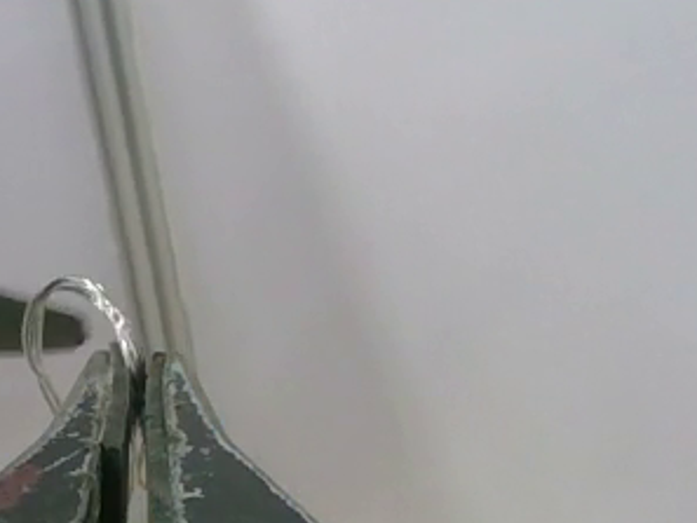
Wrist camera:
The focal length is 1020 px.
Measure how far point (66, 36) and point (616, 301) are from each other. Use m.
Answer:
0.407 m.
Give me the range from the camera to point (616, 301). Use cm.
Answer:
47.9 cm.
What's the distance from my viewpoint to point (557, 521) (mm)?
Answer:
565 mm.
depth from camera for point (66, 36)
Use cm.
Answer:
67.7 cm.
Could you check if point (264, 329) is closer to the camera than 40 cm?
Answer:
No.
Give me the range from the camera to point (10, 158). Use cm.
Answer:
67.3 cm.
